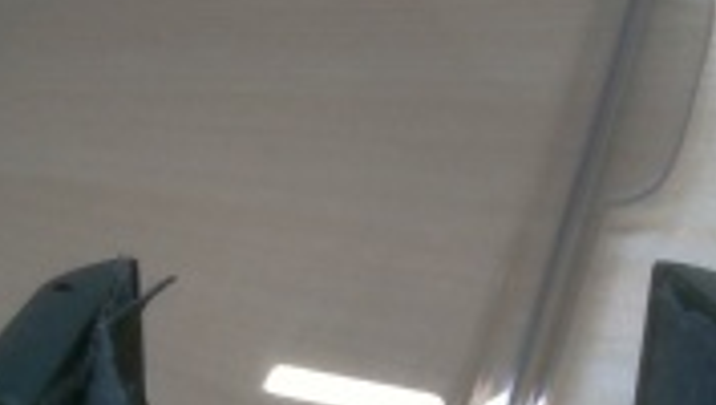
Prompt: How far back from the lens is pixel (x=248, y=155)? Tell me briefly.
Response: About 18.1 centimetres.

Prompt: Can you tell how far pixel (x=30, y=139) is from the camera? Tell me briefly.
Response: Close to 21.7 centimetres.

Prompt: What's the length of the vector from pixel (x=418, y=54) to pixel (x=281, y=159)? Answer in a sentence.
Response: It comes to 3.4 centimetres.

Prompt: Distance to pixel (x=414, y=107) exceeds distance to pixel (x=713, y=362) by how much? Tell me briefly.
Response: Around 8.6 centimetres deeper.

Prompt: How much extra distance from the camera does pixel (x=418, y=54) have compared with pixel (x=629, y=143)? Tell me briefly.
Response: By about 3.0 centimetres.

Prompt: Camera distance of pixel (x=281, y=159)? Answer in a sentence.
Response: Its depth is about 17.6 centimetres.

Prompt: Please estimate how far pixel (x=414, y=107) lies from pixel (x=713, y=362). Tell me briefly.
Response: Approximately 9.5 centimetres.

